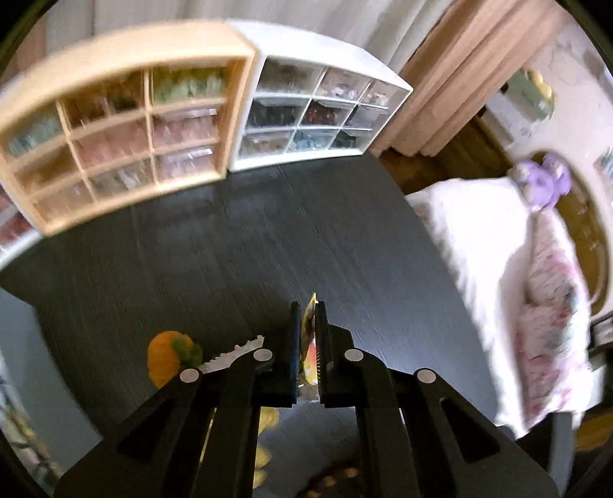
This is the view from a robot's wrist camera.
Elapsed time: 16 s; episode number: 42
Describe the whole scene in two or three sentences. A black gripper reaches over a dark desk with a few small items on it, including an orange and green one. Small drawer units with clear fronts stand along the back of the desk. To the right are a peach-coloured curtain and a bed with white and floral bedding and a purple soft toy.
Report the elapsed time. The elapsed time is 16 s.
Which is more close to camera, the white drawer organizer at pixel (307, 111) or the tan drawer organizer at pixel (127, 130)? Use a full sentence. Of the tan drawer organizer at pixel (127, 130) and the white drawer organizer at pixel (307, 111), the one nearer the lens is the tan drawer organizer.
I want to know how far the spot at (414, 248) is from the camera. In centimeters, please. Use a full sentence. The spot at (414, 248) lies at roughly 24.9 cm from the camera.
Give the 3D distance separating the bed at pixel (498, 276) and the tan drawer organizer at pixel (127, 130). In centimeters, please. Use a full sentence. The direct distance between the bed at pixel (498, 276) and the tan drawer organizer at pixel (127, 130) works out to 62.0 cm.
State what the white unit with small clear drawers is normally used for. Storing and sorting small items
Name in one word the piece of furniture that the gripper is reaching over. Desk
